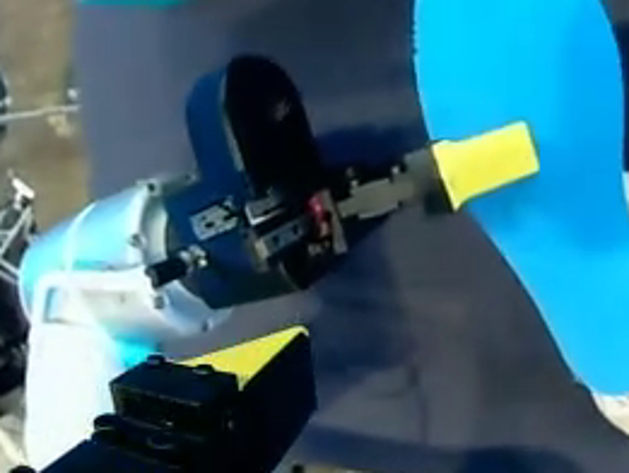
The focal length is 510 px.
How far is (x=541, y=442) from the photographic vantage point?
0.52 m

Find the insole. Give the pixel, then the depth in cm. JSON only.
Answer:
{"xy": [548, 143], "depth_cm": 18.9}

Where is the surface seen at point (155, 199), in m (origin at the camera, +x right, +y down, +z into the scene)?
(-0.091, -0.017, 0.278)

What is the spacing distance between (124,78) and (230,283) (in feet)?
1.71

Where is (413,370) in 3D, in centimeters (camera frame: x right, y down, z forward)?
(10.6, 15.5, 56.6)

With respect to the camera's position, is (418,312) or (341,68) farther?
(418,312)

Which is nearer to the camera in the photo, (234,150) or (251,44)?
(234,150)

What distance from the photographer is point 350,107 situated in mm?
500

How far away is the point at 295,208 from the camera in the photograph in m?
0.21

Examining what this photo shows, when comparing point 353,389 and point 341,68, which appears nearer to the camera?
point 341,68

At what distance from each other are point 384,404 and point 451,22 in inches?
19.87

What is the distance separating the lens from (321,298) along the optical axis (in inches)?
23.35

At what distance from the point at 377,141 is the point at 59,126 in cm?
201.2

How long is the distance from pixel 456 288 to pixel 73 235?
0.37 meters

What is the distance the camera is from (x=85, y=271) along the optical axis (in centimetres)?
28.5

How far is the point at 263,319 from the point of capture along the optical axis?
651 mm

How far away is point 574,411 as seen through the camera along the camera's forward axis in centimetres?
48.8

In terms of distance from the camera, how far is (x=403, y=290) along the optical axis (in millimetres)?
537
